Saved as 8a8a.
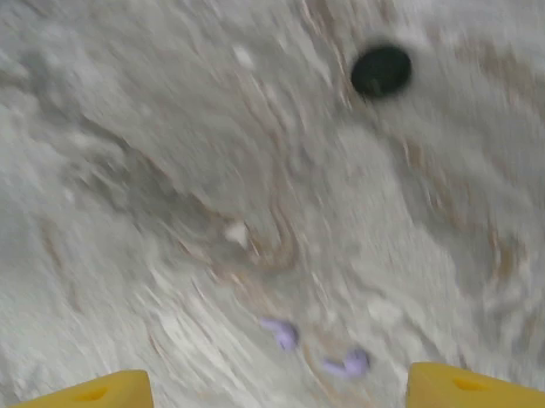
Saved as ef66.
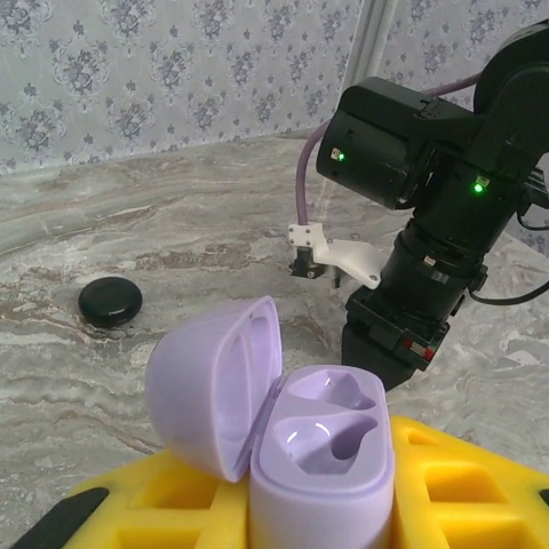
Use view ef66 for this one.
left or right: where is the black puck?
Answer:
Left
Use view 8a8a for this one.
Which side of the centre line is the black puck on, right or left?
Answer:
Right
